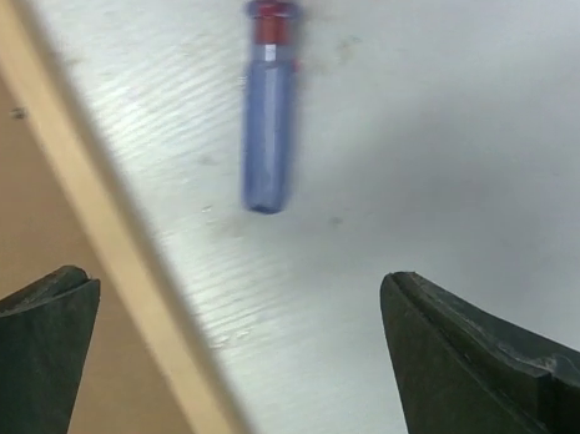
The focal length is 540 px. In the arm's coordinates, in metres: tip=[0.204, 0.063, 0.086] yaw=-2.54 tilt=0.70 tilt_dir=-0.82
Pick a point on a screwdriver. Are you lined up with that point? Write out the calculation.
Screwdriver: pixel (271, 9)
Where the gripper would land if lowered straight down: (262, 219)
Error right in the image ≈ 0.004 m
Error up in the image ≈ 0.083 m
Image right, in the arm's axes = (cos(yaw), sin(yaw)) = (cos(-2.54), sin(-2.54)) = (-0.824, -0.566)
Image up, in the arm's axes = (-sin(yaw), cos(yaw)) = (0.566, -0.824)
Move = error right × image right + error up × image up = 0.004 × (-0.824, -0.566) + 0.083 × (0.566, -0.824) = (0.044, -0.071) m
Goal = tip + move = (0.204, 0.063) + (0.044, -0.071) = (0.248, -0.008) m
Length of the move = √(0.044² + (-0.071)²) = 0.084 m
Lined up (within 0.02 m)? 0.084 ≥ 0.02, so no
